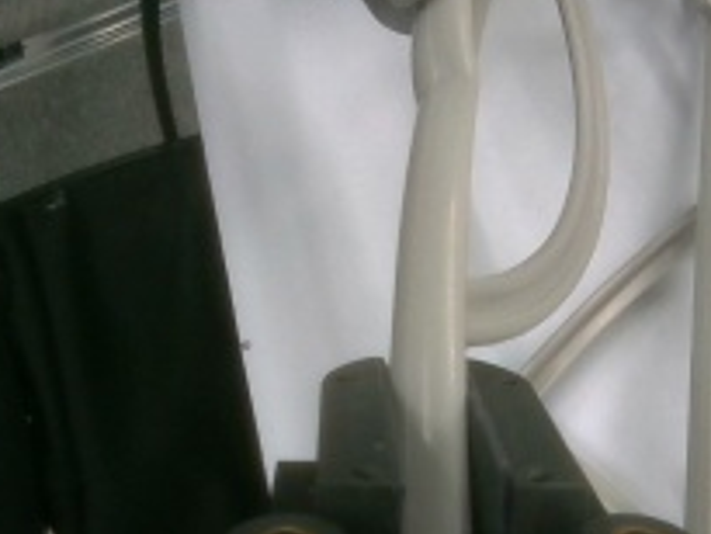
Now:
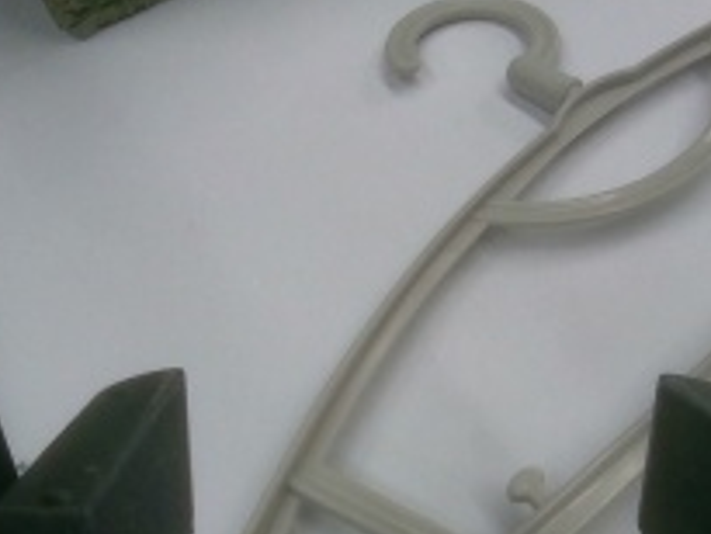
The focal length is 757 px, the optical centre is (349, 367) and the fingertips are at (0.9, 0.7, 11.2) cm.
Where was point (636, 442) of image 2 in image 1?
out of view
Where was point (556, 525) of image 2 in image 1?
out of view
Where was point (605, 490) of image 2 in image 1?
out of view
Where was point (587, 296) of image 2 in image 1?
out of view
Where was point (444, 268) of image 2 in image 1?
[698, 239]
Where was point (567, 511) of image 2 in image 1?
out of view
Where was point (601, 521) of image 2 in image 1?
out of view
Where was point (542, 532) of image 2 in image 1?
out of view
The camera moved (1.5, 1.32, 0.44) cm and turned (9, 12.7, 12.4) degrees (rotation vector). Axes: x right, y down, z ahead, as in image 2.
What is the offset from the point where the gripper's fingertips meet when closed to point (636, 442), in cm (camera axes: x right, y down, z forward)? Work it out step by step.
Same point in image 1: out of view, so can't triangulate
Estimated depth: about 19.6 cm
Right of the camera = (x - centre x) * depth / focal length = (636 - 349) * 19.6 / 757 = 7.4 cm
Down from the camera = (y - centre y) * depth / focal length = (442 - 367) * 19.6 / 757 = 1.9 cm
From the fingertips = (right, down, depth) - fingertips = (7.4, 1.9, 19.6) - (0.9, 0.7, 11.2) = (6.5, 1.2, 8.4) cm
If I closed now, would that point be between the fingertips? no
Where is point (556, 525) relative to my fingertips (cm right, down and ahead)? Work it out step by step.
Same point in image 1: out of view, so can't triangulate
Estimated depth: about 18.5 cm
Right of the camera = (x - centre x) * depth / focal length = (556 - 349) * 18.5 / 757 = 5.1 cm
Down from the camera = (y - centre y) * depth / focal length = (525 - 367) * 18.5 / 757 = 3.9 cm
From the fingertips = (right, down, depth) - fingertips = (5.1, 3.9, 18.5) - (0.9, 0.7, 11.2) = (4.2, 3.2, 7.3) cm
If I closed now, would that point be between the fingertips? no
